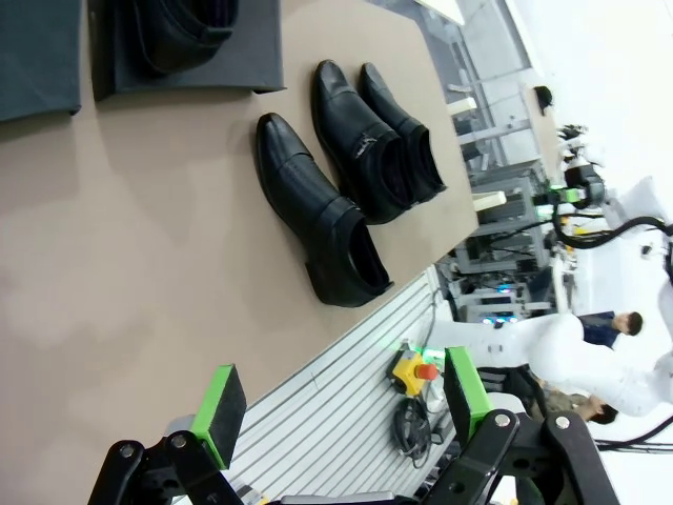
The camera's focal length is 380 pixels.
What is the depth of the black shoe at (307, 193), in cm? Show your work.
Physical size ≈ 27.0 cm
Endpoints: (266, 115), (364, 302)
Apparent size = √((364 - 266)² + (302 - 115)²) = 211 px
Distance = focal length · physical size / apparent size = 380 · 27.0 / 211 = 48.6 cm
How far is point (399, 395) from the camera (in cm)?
88.2
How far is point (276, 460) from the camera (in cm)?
60.0
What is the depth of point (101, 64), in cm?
31.0
